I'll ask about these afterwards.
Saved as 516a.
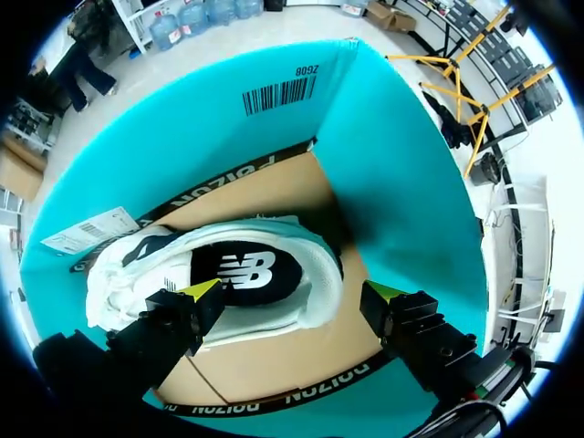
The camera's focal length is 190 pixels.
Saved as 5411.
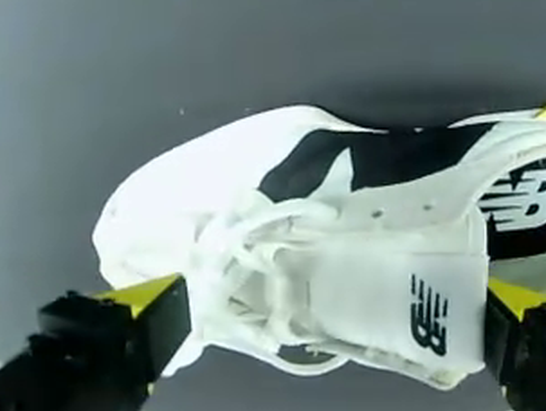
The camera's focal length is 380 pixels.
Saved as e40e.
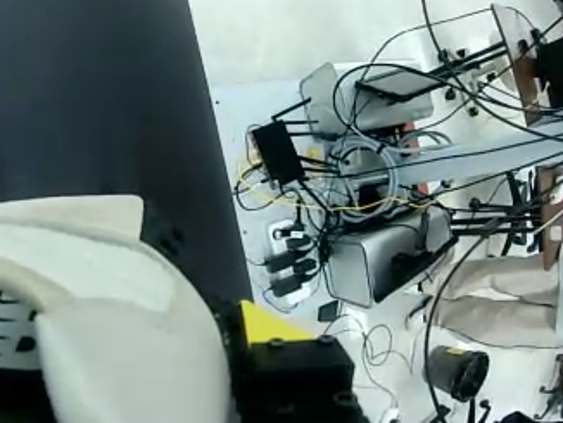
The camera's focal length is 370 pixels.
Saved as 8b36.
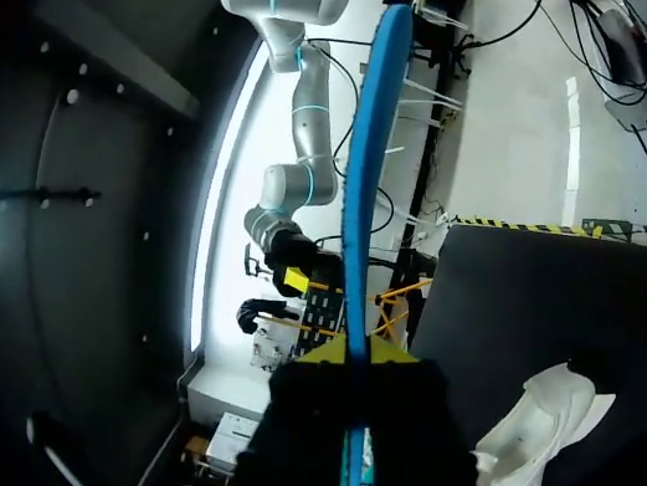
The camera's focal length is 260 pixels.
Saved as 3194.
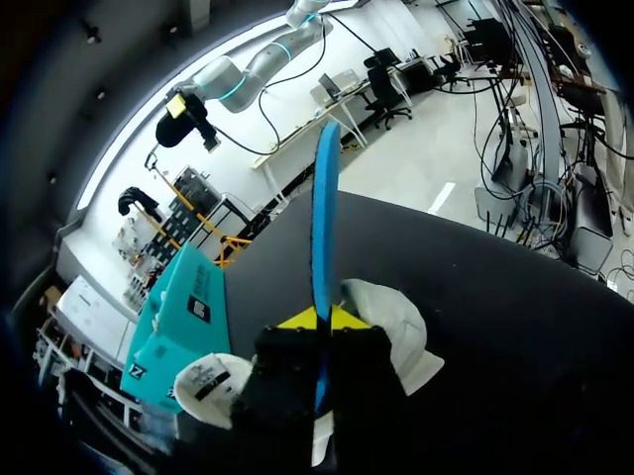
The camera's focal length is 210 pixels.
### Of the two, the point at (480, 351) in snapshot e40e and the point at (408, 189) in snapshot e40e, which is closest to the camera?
The point at (408, 189) in snapshot e40e.

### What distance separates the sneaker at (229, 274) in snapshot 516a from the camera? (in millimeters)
149 mm.

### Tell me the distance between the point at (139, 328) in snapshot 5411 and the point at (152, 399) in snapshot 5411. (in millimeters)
258 mm.

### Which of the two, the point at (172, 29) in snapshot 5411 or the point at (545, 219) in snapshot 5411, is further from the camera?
The point at (172, 29) in snapshot 5411.

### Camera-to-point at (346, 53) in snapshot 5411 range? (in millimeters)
193 mm.

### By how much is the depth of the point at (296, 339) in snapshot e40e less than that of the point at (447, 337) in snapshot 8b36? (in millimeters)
423 mm.

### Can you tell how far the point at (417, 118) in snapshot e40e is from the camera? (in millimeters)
1237 mm.

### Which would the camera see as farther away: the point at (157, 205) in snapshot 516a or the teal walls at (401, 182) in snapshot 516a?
The point at (157, 205) in snapshot 516a.

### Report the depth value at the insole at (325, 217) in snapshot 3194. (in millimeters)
84 mm.

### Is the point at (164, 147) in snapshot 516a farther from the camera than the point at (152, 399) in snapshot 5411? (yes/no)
No.

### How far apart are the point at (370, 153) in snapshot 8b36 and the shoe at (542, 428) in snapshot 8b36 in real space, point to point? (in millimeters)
309 mm.

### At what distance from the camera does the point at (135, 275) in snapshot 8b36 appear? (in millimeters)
2485 mm.

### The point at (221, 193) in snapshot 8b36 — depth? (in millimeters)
3094 mm.

